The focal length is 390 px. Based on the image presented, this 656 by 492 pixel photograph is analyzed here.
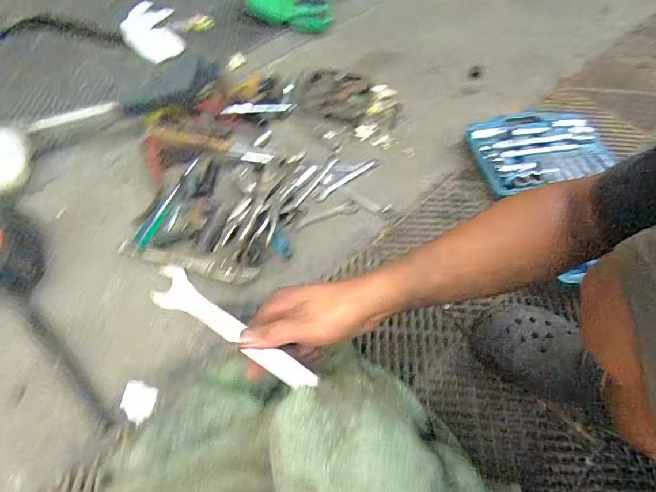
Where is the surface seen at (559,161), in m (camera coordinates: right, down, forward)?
(0.410, -0.150, 0.693)

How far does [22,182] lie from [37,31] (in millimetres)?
473

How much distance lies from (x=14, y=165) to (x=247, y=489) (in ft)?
2.04

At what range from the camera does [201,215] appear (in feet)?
2.08

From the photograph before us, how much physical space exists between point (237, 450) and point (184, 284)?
0.624 ft

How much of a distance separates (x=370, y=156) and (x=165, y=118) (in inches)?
15.58

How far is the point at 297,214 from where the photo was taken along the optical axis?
2.172 ft

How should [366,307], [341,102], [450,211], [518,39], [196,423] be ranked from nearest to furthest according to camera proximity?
[366,307]
[196,423]
[450,211]
[341,102]
[518,39]

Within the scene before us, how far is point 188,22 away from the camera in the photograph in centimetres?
90.6

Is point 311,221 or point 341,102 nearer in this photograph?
point 311,221

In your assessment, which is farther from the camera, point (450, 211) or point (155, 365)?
point (450, 211)

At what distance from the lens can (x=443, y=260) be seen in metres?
0.36

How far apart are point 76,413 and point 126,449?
0.13 m

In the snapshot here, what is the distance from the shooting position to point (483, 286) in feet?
1.18

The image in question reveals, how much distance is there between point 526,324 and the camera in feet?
1.73

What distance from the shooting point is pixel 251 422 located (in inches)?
16.68

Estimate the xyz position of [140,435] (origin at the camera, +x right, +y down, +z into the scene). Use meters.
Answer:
(-0.204, 0.207, 0.420)

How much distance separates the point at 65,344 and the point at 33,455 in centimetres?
13.9

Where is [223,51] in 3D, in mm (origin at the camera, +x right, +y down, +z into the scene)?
(-258, -482, 958)

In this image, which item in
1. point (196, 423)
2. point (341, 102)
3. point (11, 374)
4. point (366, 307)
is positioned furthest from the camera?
point (341, 102)

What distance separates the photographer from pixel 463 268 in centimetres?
35.6

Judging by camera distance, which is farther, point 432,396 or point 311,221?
point 311,221

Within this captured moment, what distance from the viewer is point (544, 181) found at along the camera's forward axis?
0.66 m
